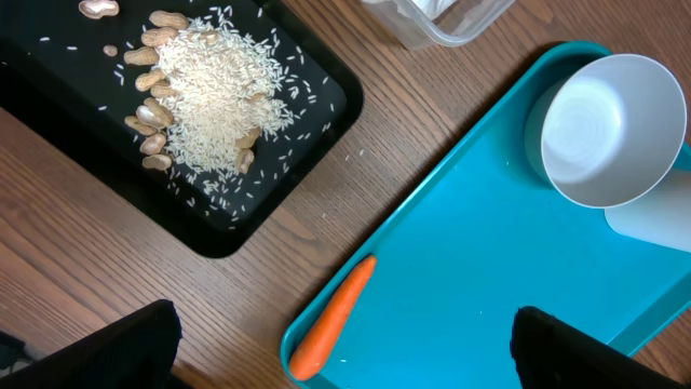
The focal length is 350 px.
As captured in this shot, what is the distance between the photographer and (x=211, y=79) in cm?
27.7

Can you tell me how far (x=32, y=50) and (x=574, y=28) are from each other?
1.457 ft

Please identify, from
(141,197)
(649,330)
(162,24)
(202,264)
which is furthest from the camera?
(649,330)

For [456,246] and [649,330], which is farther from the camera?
[649,330]

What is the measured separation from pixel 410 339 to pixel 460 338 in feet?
0.172

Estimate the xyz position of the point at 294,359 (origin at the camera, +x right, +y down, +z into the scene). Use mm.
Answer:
(-49, 153, 325)

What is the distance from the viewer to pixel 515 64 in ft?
0.999

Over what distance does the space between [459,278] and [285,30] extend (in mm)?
275

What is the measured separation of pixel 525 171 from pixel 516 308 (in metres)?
0.143

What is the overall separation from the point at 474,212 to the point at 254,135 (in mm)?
211

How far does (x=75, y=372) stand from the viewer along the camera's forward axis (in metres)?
0.060

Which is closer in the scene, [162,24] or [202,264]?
[162,24]

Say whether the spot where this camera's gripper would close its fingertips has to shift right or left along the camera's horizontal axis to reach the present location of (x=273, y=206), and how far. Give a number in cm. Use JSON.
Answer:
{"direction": "left", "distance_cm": 6.3}

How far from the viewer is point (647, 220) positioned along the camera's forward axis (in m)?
0.301

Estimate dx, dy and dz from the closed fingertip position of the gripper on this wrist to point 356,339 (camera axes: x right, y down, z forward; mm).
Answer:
(11, 112, 258)

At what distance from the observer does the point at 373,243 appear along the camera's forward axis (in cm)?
32.2

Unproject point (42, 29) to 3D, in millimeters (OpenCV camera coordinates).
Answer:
(-233, -127, 267)

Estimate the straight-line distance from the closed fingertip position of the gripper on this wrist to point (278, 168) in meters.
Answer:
0.227

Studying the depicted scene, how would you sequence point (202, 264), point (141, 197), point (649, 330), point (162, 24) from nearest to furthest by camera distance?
point (162, 24) → point (141, 197) → point (202, 264) → point (649, 330)

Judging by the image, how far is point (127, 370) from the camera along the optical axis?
75 millimetres

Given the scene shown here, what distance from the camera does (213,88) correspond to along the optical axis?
27.8 cm

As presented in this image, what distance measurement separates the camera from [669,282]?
0.365m

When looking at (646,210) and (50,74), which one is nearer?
(50,74)

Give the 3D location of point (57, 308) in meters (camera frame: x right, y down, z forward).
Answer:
(-0.268, 0.106, 0.322)

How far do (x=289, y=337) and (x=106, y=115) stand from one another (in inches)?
9.85

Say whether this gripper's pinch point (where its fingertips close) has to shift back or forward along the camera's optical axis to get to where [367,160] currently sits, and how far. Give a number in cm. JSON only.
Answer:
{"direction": "forward", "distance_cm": 21.9}

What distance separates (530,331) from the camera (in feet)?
0.284
